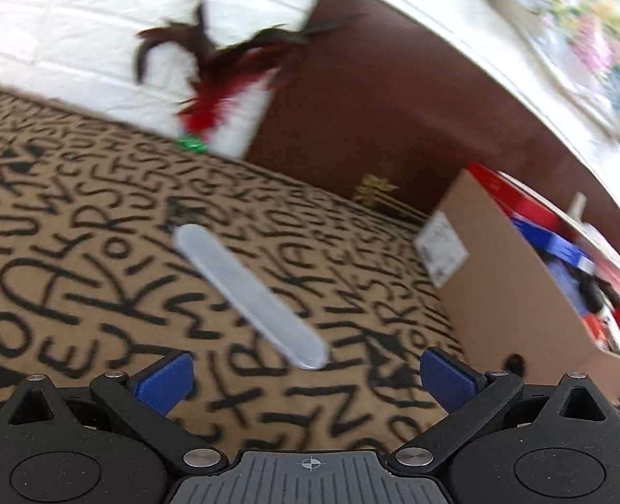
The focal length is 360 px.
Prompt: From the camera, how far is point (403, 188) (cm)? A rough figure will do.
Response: 49 centimetres.

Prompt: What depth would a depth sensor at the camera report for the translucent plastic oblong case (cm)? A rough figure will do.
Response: 25 centimetres.

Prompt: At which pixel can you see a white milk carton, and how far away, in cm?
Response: I can't spot any white milk carton.

